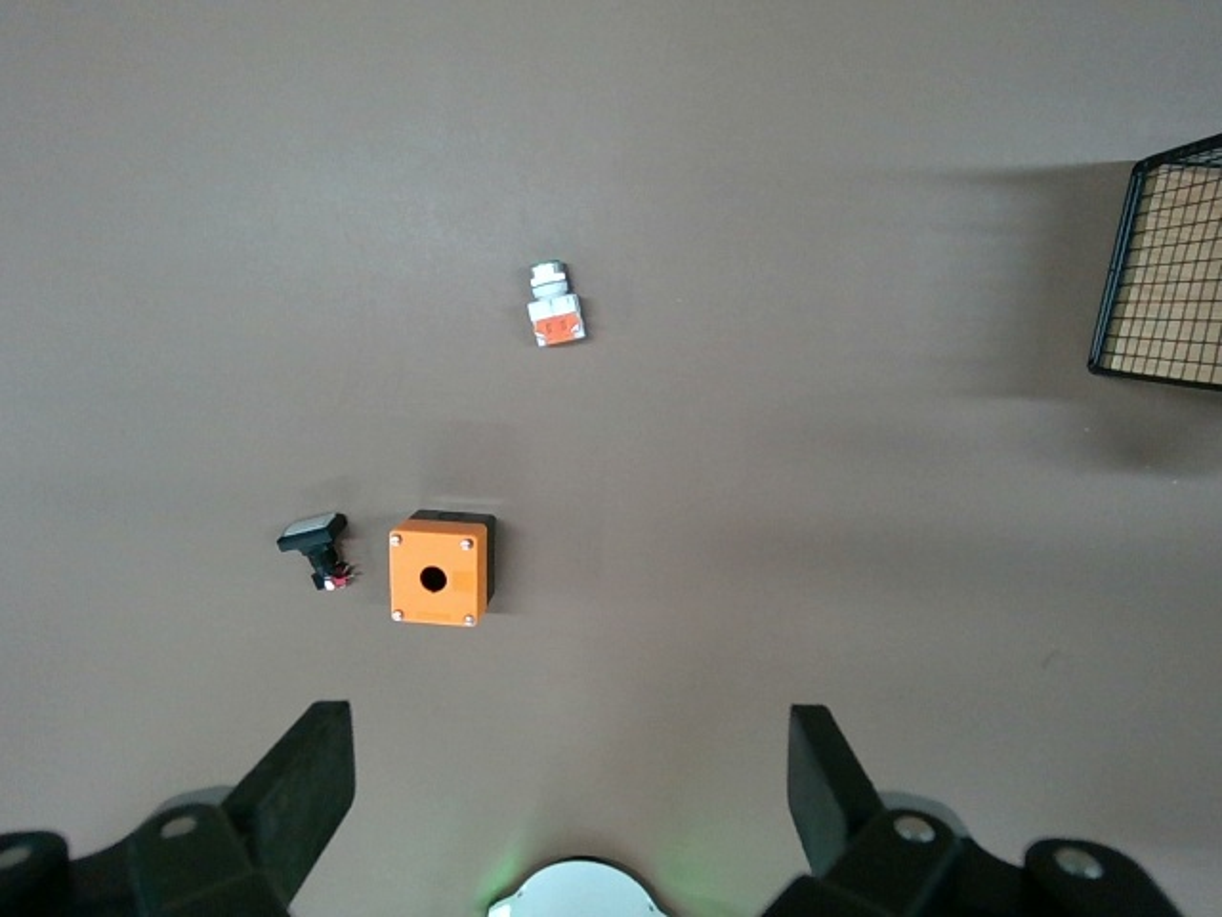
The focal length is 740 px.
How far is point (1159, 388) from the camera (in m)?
0.58
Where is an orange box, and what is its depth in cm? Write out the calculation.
Position in the image: (443, 553)
Endpoints: (440, 623), (443, 512)
Span in pixels = √((443 − 440)² + (623 − 512)²) = 111 px
Real span ≈ 9.1 cm
Distance = focal length × real span / span in pixels = 740 × 9.1 / 111 = 60.7 cm
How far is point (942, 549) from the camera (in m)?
0.62
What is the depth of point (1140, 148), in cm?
54.5
